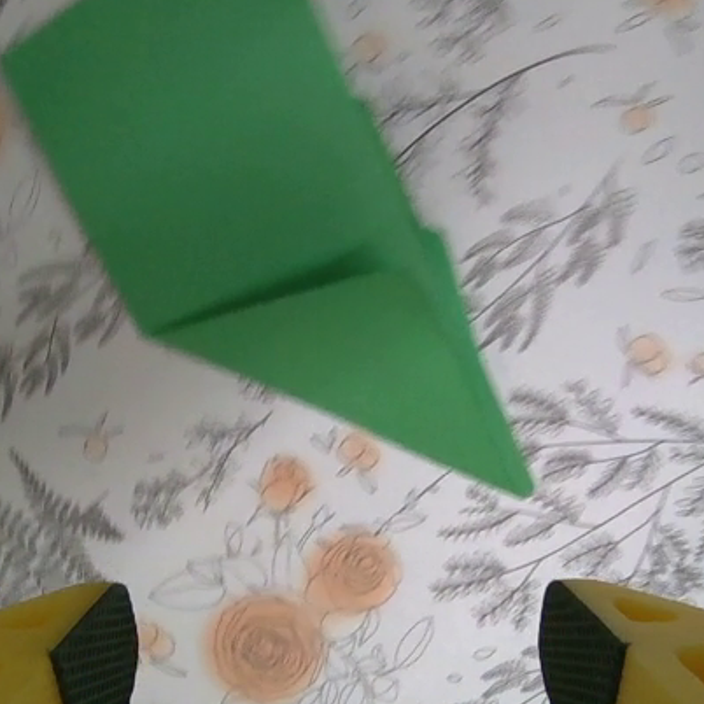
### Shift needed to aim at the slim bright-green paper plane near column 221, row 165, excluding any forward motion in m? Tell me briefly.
Shift 0.035 m to the left and 0.034 m up.

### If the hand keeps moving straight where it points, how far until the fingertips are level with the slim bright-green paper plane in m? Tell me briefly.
0.155 m.

